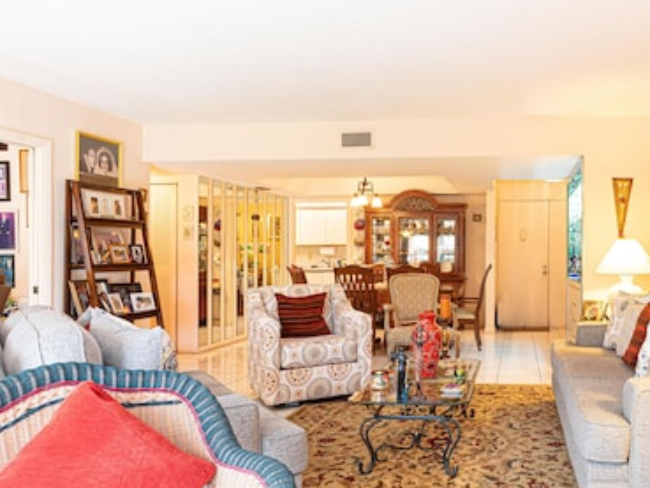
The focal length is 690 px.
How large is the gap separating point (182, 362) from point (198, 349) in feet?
1.79

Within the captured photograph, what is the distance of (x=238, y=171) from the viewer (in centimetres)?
783

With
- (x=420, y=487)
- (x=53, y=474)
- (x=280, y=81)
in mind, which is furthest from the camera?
(x=280, y=81)

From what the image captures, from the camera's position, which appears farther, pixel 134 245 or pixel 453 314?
pixel 453 314

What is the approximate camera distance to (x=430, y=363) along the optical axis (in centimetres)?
396

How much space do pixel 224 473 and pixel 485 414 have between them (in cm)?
338

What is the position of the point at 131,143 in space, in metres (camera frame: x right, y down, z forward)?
(-1.89, -0.99, 6.81)

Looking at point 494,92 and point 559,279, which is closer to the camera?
point 494,92

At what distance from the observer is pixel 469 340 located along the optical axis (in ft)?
28.2

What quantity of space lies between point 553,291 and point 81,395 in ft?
29.8

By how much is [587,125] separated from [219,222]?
4.41 meters

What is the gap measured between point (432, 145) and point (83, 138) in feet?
10.2

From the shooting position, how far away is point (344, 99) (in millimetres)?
5615

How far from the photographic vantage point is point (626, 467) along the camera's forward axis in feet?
8.96

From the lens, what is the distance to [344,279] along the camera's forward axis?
24.2 ft

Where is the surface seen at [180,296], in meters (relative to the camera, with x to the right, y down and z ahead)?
(-1.64, 0.60, 7.94)

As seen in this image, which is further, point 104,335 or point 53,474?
point 104,335

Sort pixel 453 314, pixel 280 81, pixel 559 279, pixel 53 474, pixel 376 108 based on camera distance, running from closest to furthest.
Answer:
1. pixel 53 474
2. pixel 280 81
3. pixel 376 108
4. pixel 453 314
5. pixel 559 279

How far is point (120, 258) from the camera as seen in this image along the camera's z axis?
6147 mm

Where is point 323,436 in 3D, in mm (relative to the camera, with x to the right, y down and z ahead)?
(-7, 1206, 4342)

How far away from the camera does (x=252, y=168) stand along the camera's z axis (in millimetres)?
7452

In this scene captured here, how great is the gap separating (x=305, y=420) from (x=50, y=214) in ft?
8.72

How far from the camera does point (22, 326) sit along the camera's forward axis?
106 inches
